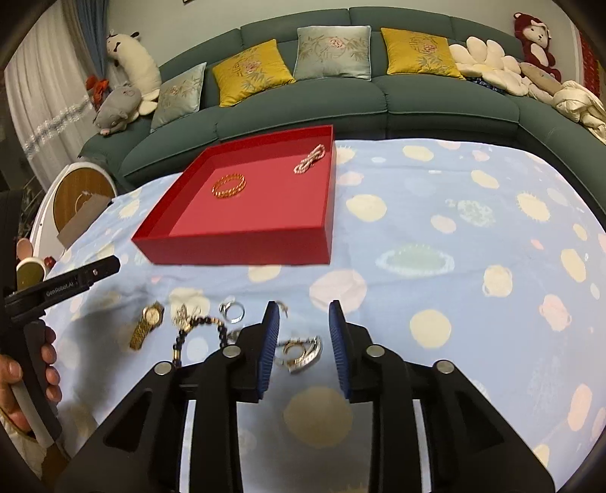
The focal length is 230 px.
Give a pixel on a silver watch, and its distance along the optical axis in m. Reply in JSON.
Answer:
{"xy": [301, 353], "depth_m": 0.162}

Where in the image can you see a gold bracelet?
[229, 185]

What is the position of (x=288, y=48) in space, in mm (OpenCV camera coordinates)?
(-88, -1163, 1006)

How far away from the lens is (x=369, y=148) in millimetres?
355

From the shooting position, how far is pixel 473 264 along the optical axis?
0.177 metres

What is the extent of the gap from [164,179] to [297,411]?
1.743 feet

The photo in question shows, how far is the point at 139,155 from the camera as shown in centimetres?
96.0

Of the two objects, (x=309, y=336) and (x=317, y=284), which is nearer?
(x=309, y=336)

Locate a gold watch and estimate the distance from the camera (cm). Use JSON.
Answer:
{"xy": [146, 326], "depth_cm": 20.0}

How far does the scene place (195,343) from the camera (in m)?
0.183

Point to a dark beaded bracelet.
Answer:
[197, 330]

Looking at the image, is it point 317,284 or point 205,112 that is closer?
point 317,284

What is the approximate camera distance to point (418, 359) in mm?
139

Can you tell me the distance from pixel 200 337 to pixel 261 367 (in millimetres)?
147

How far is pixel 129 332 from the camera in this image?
19.9 centimetres

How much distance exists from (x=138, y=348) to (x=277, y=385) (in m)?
0.160

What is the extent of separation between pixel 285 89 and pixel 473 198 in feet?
3.268

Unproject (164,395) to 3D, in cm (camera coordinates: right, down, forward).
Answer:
(-4.1, 4.4, 4.9)

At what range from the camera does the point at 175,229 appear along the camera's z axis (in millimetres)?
309

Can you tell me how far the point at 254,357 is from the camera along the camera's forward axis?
74mm

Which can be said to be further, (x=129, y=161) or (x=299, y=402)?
(x=129, y=161)

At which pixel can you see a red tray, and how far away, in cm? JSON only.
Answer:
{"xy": [235, 250], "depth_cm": 21.6}
